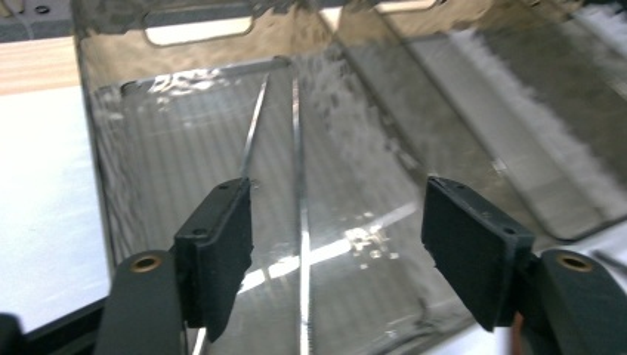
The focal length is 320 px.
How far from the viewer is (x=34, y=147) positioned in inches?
8.90

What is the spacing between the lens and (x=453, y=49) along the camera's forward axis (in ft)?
1.18

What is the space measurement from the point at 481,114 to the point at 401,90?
119 mm

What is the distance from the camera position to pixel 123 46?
0.789 feet

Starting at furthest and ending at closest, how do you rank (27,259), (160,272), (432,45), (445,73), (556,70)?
(432,45) → (445,73) → (556,70) → (27,259) → (160,272)

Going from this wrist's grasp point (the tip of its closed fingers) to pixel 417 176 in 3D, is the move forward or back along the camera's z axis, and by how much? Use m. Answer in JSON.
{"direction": "forward", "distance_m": 0.064}

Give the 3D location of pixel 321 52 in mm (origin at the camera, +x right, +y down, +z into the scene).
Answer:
(6, -95, 241)

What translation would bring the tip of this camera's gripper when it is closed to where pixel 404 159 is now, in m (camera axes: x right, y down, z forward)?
(0.043, -0.018, 0.071)

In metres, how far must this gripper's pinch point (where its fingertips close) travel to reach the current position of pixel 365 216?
0.12

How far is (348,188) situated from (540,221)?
0.12 m

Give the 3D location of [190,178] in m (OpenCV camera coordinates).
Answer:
(-0.088, 0.000, 0.229)

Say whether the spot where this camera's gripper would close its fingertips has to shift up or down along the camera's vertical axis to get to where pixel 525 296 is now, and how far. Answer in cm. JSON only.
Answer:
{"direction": "down", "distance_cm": 1.7}

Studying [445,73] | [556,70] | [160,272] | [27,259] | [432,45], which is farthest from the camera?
[432,45]

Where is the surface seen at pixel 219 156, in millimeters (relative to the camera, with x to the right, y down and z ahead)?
(-71, -17, 242)

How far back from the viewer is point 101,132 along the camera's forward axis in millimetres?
163

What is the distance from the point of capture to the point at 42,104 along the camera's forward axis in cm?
24.6

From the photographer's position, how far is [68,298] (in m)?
0.18

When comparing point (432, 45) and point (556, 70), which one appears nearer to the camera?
point (556, 70)

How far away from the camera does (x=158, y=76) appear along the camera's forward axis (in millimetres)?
274

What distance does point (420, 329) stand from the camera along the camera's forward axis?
0.20 meters

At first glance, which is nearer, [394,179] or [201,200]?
[394,179]

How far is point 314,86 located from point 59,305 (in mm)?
225

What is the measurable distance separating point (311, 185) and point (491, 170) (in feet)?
0.39

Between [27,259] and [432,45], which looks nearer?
[27,259]

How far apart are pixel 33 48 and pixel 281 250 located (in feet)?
1.01

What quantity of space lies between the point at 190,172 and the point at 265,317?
0.11 meters

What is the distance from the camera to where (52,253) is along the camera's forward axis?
0.627 ft
